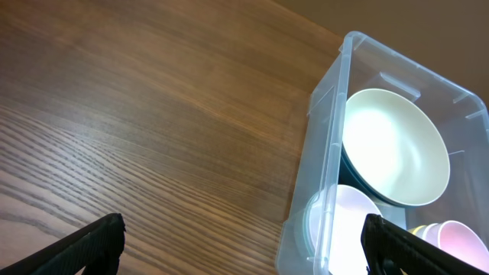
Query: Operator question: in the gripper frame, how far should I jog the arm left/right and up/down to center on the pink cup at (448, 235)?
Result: The in-plane displacement from the gripper axis to the pink cup at (448, 235) amounts to 23.5 cm right and 15.3 cm down.
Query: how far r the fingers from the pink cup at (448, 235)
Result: The fingertips are 31.1 cm from the pink cup at (448, 235).
